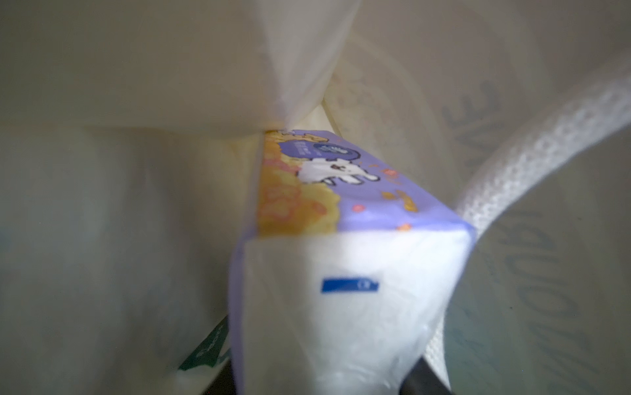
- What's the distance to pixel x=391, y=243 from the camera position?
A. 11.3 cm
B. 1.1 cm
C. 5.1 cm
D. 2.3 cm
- C
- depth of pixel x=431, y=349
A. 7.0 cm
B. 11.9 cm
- A
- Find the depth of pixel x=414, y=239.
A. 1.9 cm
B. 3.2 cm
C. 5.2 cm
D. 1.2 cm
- C
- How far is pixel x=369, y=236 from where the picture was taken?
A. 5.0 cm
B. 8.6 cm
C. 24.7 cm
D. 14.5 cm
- A
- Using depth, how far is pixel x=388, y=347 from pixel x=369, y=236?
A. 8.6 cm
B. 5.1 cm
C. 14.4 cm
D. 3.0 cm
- D
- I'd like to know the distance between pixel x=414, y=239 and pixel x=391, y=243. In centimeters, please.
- 0.6 cm.
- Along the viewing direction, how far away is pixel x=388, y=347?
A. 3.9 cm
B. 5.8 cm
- B
